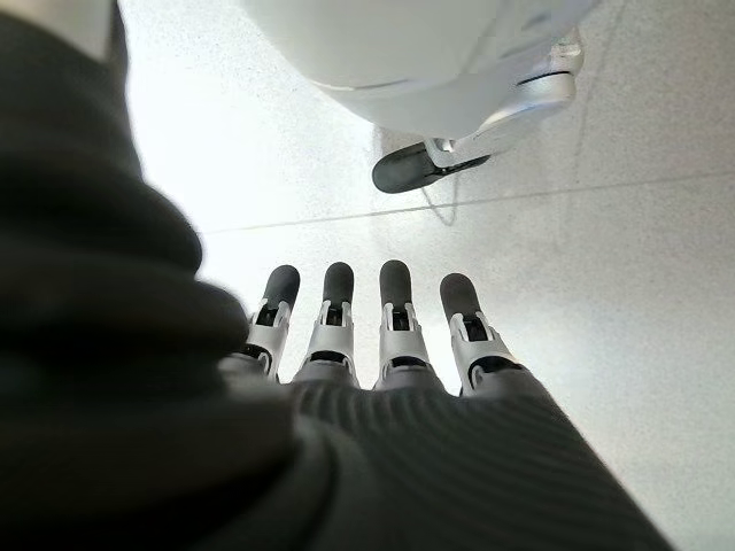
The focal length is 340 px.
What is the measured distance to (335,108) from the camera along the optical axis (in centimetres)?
51.6

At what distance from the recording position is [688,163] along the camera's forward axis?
433 millimetres

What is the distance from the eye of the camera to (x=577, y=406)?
53.6 cm

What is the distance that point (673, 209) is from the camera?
0.449 m

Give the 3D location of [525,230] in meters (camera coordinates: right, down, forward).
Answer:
(0.271, -0.070, 0.496)

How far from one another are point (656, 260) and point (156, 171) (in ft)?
2.576

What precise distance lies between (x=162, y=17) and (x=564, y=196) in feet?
2.193

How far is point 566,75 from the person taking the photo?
0.235 meters

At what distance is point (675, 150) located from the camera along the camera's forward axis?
0.433m

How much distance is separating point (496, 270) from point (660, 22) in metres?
0.362

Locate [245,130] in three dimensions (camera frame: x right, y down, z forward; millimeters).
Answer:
(-151, -240, 554)

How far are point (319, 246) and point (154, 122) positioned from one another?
0.352 m

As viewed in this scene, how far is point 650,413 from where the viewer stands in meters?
0.514

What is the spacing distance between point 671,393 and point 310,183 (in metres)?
0.634

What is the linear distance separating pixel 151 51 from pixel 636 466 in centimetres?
102.9

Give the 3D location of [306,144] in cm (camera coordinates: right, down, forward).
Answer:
(-5.1, -21.2, 54.0)

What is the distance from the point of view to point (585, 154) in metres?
0.457

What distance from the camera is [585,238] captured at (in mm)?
481
